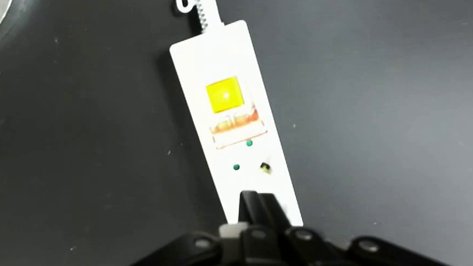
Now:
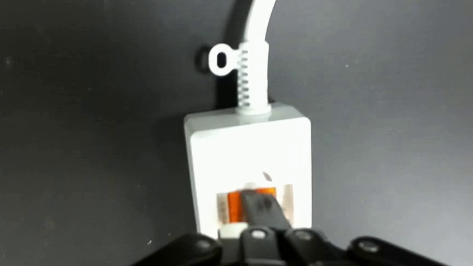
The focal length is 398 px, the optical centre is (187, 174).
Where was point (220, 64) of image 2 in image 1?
[184, 5]
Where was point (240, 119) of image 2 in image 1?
[203, 35]
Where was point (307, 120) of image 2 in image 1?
[244, 22]
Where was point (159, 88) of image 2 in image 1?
[152, 34]
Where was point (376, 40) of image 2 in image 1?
out of view
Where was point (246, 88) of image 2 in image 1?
[203, 14]
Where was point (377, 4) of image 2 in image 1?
out of view
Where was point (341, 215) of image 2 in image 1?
[306, 101]
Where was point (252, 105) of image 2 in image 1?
[209, 24]
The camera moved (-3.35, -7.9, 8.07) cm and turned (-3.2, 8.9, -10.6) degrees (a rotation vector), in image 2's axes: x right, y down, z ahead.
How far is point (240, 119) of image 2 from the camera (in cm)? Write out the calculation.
In image 1: (203, 35)
Lens distortion: small
Without the rotation = (203, 35) rotated by (3.2, -8.9, 10.6) degrees = (169, 9)
Shift in y = 9 − 119 = -110 px
Pixels from centre = 9 − 174 = -165 px
Depth = (focal length × move down − pixels from centre × move ahead) ÷ shift = (398 × (-7.9) − (-165) × 8.07) ÷ (-110) = (-3144.2 − (-1331.55)) ÷ (-110) = -1812.65 ÷ (-110) = 16.5 cm
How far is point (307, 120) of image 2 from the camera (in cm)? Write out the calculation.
In image 1: (244, 22)
Lens distortion: small
Without the rotation = (244, 22) rotated by (3.2, -8.9, 10.6) degrees = (212, 6)
Shift in y = 6 − 120 = -114 px
Pixels from centre = 6 − 174 = -168 px
Depth = (focal length × move down − pixels from centre × move ahead) ÷ shift = (398 × (-7.9) − (-168) × 8.07) ÷ (-114) = (-3144.2 − (-1355.76)) ÷ (-114) = -1788.44 ÷ (-114) = 15.7 cm
